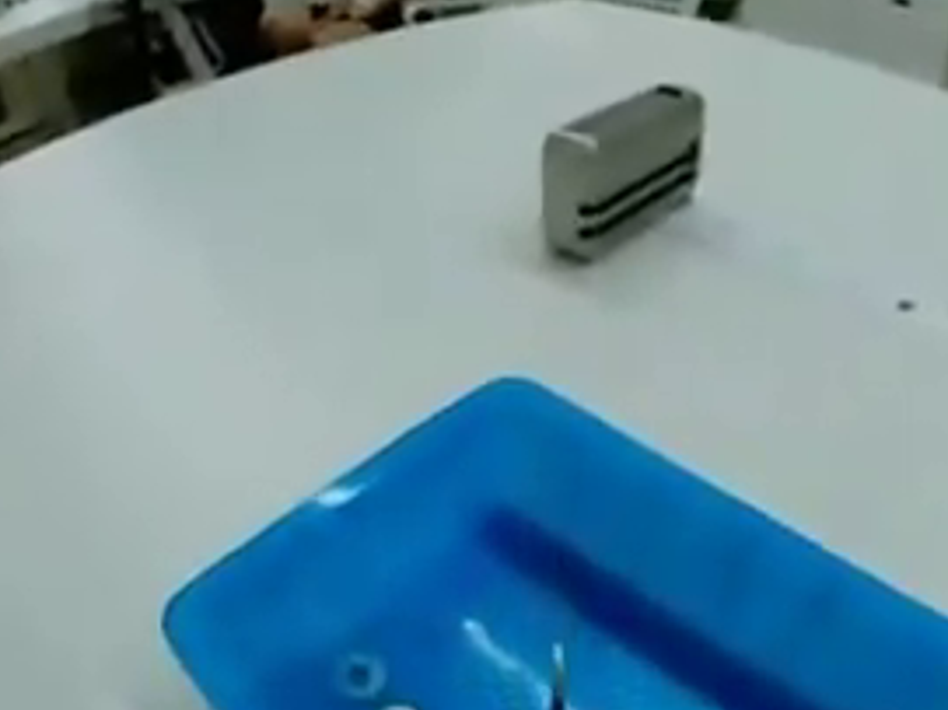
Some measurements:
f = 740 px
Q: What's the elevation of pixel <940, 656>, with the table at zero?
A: roughly 2 inches
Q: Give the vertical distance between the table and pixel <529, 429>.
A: roughly 2 inches
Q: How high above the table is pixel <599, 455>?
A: roughly 2 inches
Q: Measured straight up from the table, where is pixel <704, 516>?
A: roughly 2 inches
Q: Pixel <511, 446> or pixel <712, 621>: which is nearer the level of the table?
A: pixel <712, 621>
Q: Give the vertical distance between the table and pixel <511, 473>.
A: roughly 1 inch
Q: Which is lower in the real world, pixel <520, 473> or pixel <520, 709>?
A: pixel <520, 709>
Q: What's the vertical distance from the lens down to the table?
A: roughly 7 inches
